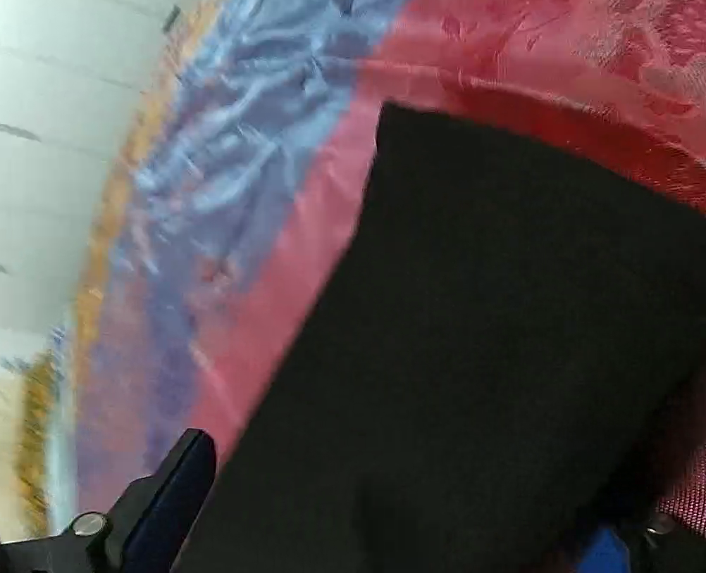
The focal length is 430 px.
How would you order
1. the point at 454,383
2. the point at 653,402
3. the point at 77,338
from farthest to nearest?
the point at 77,338 > the point at 454,383 > the point at 653,402

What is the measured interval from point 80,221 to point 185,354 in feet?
8.042

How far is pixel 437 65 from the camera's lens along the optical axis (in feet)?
0.538

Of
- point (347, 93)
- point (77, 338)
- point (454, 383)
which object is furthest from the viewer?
point (77, 338)

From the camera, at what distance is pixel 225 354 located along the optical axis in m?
0.255

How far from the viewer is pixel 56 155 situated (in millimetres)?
1929

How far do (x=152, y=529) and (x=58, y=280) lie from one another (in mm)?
2862

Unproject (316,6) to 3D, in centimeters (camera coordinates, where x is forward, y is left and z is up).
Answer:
(28.7, 3.0, 22.1)

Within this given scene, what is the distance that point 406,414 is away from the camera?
5.06 inches

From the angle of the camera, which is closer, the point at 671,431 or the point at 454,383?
the point at 671,431

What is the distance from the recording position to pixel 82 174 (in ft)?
6.789

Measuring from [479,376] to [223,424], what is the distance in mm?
179

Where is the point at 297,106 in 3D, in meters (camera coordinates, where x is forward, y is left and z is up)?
(0.258, 0.036, 0.115)

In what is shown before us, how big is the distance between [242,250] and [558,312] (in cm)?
21.2

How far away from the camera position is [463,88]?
14.9 centimetres

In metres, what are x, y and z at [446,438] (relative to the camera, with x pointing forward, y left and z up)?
(0.115, -0.026, -0.043)

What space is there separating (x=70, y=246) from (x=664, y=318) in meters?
2.814

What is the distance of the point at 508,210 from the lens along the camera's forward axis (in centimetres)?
11.8

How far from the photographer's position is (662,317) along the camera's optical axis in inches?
3.03

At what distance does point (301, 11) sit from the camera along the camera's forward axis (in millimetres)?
310

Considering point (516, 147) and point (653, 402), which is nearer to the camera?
point (653, 402)

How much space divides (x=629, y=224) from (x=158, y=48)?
2.506m

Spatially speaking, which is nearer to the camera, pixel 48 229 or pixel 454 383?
pixel 454 383
